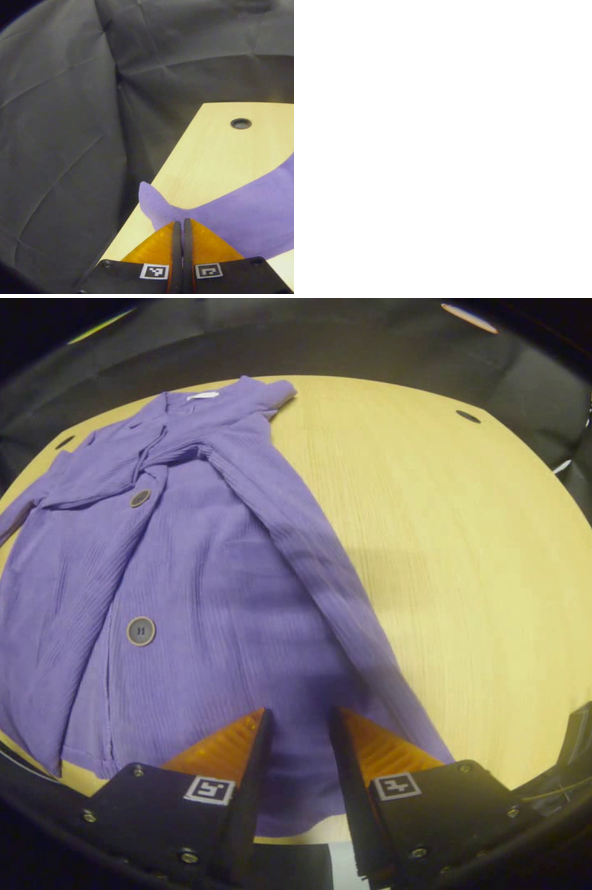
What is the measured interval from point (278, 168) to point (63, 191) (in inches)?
26.21

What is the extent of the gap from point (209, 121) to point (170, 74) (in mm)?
321

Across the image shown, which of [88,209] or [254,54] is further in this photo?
[88,209]

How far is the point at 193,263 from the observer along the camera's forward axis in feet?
0.21

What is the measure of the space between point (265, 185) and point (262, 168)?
0.155 ft

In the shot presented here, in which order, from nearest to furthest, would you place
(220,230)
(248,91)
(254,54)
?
(220,230), (254,54), (248,91)

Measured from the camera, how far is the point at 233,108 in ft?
1.44

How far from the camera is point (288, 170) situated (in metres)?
0.17

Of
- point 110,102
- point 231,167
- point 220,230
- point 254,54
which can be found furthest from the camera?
point 110,102

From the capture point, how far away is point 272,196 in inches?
6.19

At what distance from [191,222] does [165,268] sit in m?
0.07

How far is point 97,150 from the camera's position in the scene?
2.193ft

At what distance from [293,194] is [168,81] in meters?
0.63

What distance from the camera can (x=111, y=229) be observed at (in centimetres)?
66.4

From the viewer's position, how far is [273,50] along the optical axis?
10.66 inches

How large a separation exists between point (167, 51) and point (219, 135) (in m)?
0.46

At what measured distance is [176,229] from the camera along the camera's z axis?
11.3 cm

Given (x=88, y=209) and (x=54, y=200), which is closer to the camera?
(x=54, y=200)

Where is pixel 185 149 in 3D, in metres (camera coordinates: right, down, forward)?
(0.085, 0.006, 0.341)

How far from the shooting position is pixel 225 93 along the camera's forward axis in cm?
48.9

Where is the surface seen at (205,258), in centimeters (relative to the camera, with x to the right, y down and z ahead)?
(3.1, 7.8, 6.8)

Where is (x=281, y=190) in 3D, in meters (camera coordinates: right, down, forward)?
(0.190, 0.073, 0.157)

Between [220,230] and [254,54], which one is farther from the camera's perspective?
[254,54]
